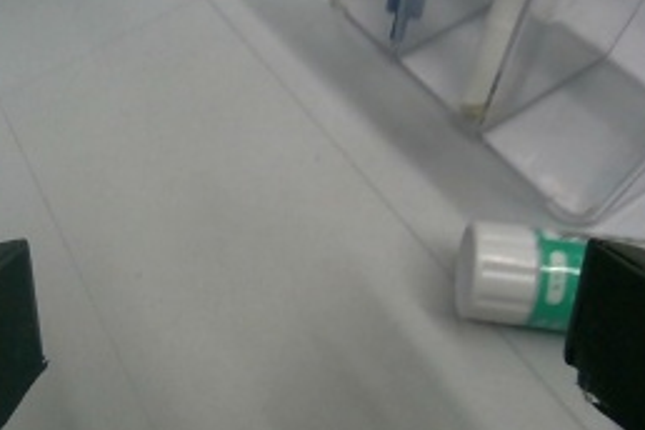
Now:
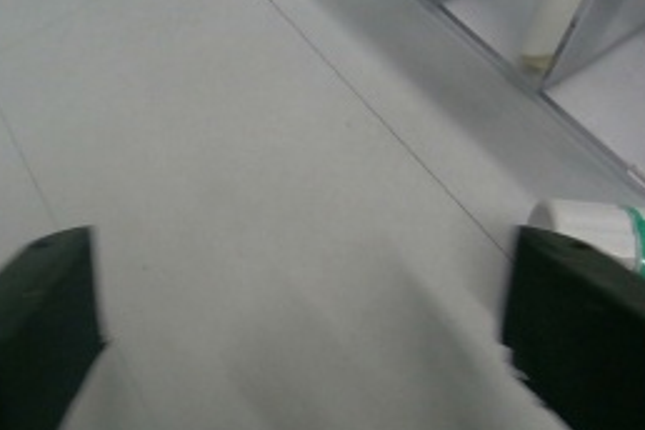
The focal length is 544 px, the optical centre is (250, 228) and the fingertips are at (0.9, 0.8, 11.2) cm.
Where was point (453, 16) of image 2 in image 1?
[408, 70]
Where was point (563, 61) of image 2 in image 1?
[493, 109]
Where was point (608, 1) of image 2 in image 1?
[525, 60]
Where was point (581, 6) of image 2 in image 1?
[502, 63]
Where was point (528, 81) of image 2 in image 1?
[469, 125]
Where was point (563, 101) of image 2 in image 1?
[497, 143]
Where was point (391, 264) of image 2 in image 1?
[349, 275]
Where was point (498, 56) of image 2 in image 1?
[445, 104]
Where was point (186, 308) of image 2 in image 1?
[173, 310]
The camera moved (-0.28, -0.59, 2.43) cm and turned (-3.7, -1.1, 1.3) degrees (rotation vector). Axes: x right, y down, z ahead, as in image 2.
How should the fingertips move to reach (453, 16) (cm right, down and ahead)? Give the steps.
Match in image 1: (408, 70)
Lens distortion: small
With the camera's turn undone = (408, 70) rotated by (3.7, 1.1, -1.3) degrees = (419, 26)
Parallax in x = 419 - 453 = -34 px
Pixels from centre = 419 - 250 = 169 px
Depth = (focal length · move right - pixels from centre · move ahead) / parallax = (544 · (-0.28) - 169 · 2.43) / (-34) = (-152.32 - 410.67) / (-34) = -562.99 / (-34) = 16.6 cm
Right of the camera = (x - centre x) · depth / focal length = (453 - 250) · 16.6 / 544 = 6.2 cm
Down from the camera = (y - centre y) · depth / focal length = (16 - 228) · 16.6 / 544 = -6.5 cm
Offset = (right, down, depth) - fingertips = (6.2, -6.5, 16.6) - (0.9, 0.8, 11.2) = (5.3, -7.3, 5.4) cm
Would the fingertips close on that exact spot? no
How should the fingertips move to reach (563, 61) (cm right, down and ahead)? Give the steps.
Match in image 1: (493, 109)
Lens distortion: small
With the camera's turn undone = (493, 109) rotated by (3.7, 1.1, -1.3) degrees = (507, 65)
Parallax in x = 507 - 563 = -56 px
Pixels from centre = 507 - 250 = 257 px
Depth = (focal length · move right - pixels from centre · move ahead) / parallax = (544 · (-0.28) - 257 · 2.43) / (-56) = (-152.32 - 624.51) / (-56) = -776.83 / (-56) = 13.9 cm
Right of the camera = (x - centre x) · depth / focal length = (563 - 250) · 13.9 / 544 = 8.0 cm
Down from the camera = (y - centre y) · depth / focal length = (61 - 228) · 13.9 / 544 = -4.3 cm
Offset = (right, down, depth) - fingertips = (8.0, -4.3, 13.9) - (0.9, 0.8, 11.2) = (7.1, -5.1, 2.7) cm
Would the fingertips close on that exact spot? no
